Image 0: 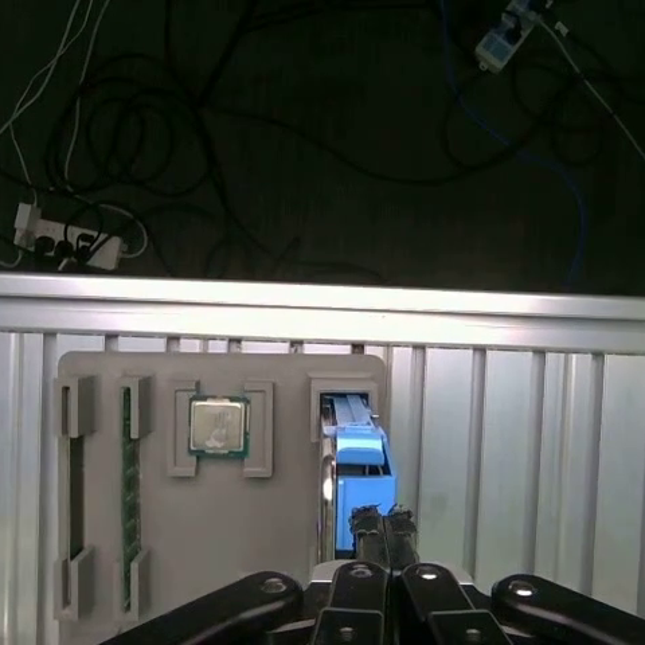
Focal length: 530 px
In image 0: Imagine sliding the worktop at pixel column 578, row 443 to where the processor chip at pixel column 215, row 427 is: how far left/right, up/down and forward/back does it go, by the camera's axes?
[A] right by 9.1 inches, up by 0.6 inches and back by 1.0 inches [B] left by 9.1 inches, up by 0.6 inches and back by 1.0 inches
[B]
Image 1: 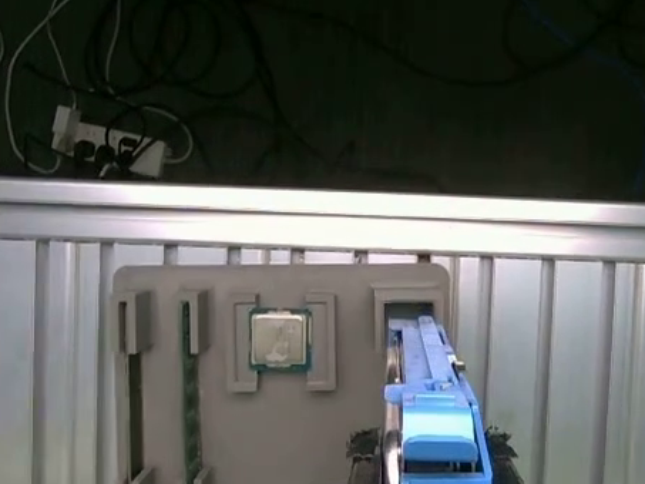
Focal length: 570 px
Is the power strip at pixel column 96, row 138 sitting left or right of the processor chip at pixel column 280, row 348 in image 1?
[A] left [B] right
[A]
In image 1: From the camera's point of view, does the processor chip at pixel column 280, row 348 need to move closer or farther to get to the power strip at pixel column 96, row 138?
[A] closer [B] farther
[B]
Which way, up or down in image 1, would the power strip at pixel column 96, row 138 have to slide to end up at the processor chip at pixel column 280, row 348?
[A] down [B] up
[A]
